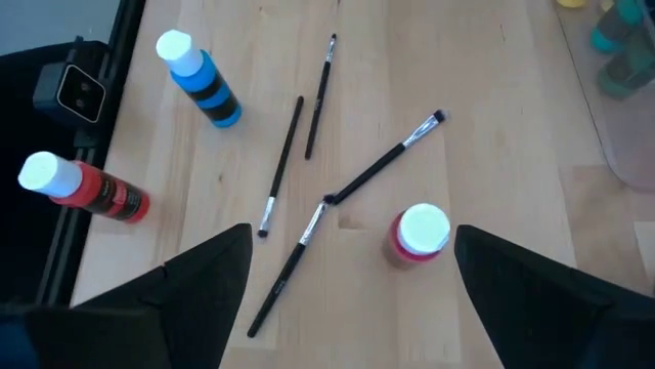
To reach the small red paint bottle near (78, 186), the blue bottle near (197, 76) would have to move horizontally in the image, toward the left.
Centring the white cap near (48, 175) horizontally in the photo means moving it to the right.
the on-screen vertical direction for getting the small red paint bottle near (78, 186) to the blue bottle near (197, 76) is up
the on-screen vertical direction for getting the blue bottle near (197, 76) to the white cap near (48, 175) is down
